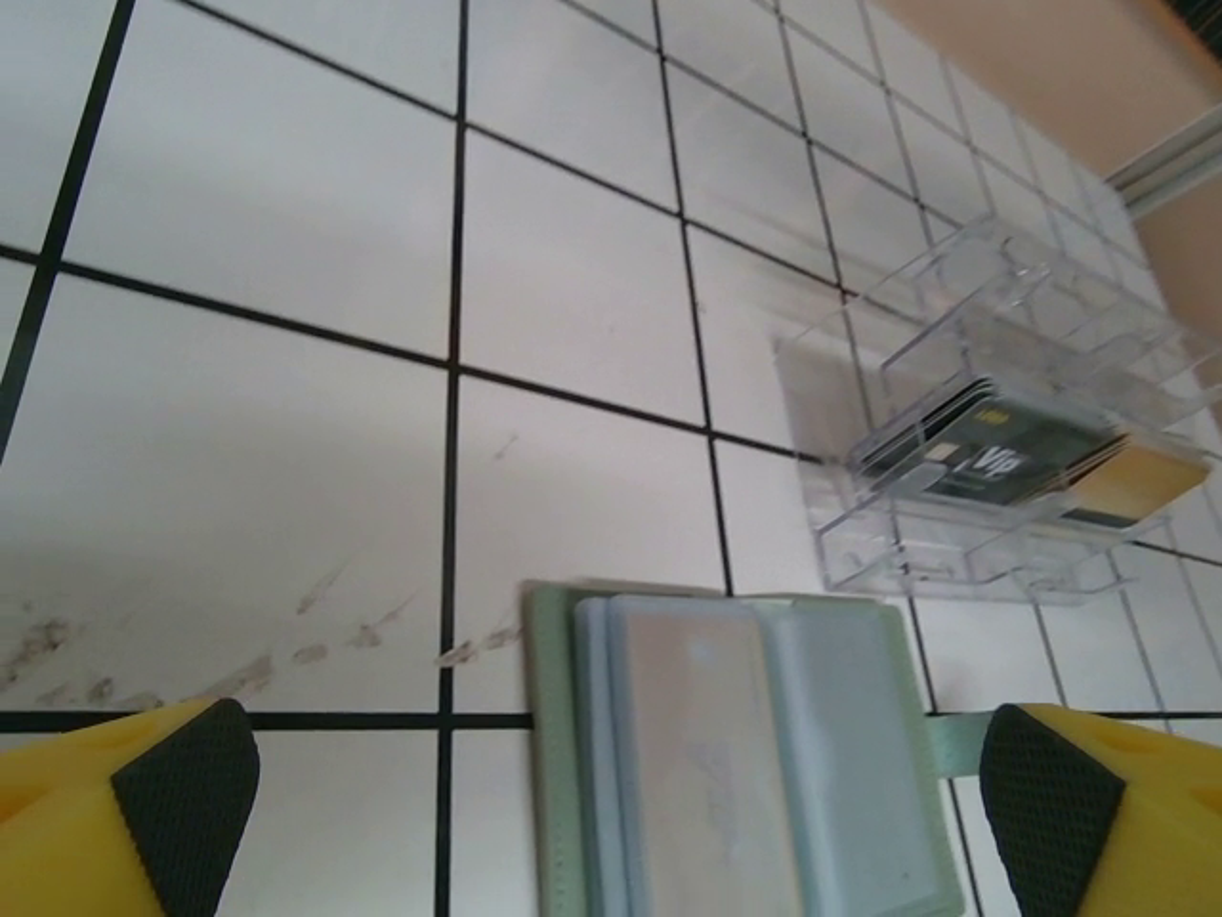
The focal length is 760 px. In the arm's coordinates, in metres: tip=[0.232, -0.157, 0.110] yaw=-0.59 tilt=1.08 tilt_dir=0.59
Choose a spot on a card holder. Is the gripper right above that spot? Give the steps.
Card holder: pixel (1007, 455)
Spot straight below the gripper: (355, 792)
Offset right in the picture ~ 0.203 m
Offset up in the picture ~ 0.120 m
Picture right, in the arm's axes = (cos(yaw), sin(yaw)) = (cos(-0.59), sin(-0.59)) = (0.831, -0.556)
Picture up, in the arm's axes = (-sin(yaw), cos(yaw)) = (0.556, 0.831)
Move = offset right * picture right + offset up * picture up = 0.203 * (0.831, -0.556) + 0.120 * (0.556, 0.831) = (0.235, -0.013) m
New position = tip + move = (0.232, -0.157) + (0.235, -0.013) = (0.467, -0.170) m
Distance to move = sqrt(0.235**2 + (-0.013)**2) = 0.235 m
Lined up (within 0.02 m)? 0.235 >= 0.02, so no
